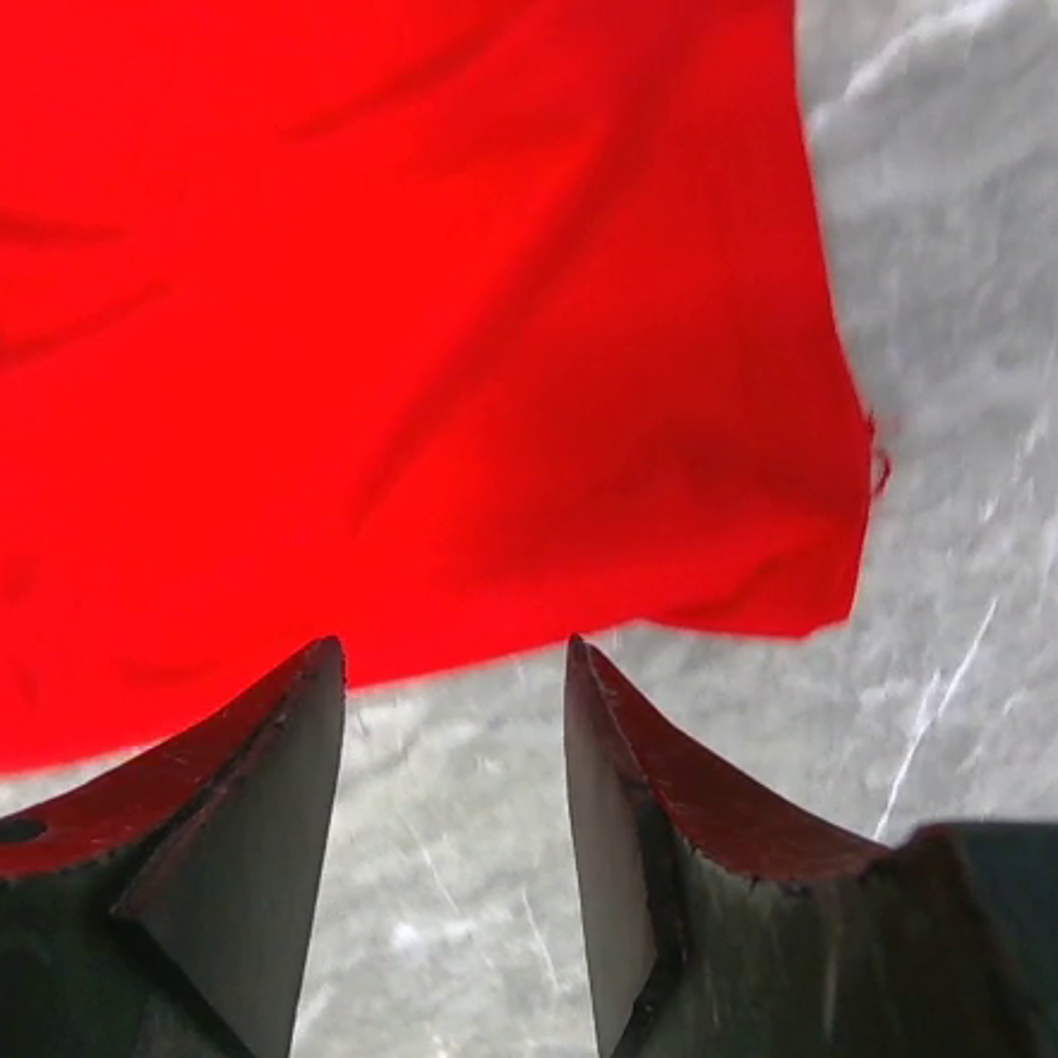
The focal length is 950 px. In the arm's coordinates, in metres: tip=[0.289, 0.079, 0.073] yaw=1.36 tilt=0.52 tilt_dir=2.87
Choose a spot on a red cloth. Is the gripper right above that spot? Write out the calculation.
Red cloth: at (164, 332)
Going straight down, the gripper lands at: (453, 532)
Gap right in the image ≈ -0.057 m
Gap up in the image ≈ 0.044 m
Image right, in the arm's axes = (cos(yaw), sin(yaw)) = (cos(1.36), sin(1.36)) = (0.209, 0.978)
Image up, in the arm's axes = (-sin(yaw), cos(yaw)) = (-0.978, 0.209)
Move = gap right × image right + gap up × image up = -0.057 × (0.209, 0.978) + 0.044 × (-0.978, 0.209) = (-0.055, -0.047) m
Goal = tip + move = (0.289, 0.079) + (-0.055, -0.047) = (0.234, 0.032) m
Distance to move = √((-0.055)² + (-0.047)²) = 0.072 m
Lined up (within 0.02 m)? 0.072 ≥ 0.02, so no
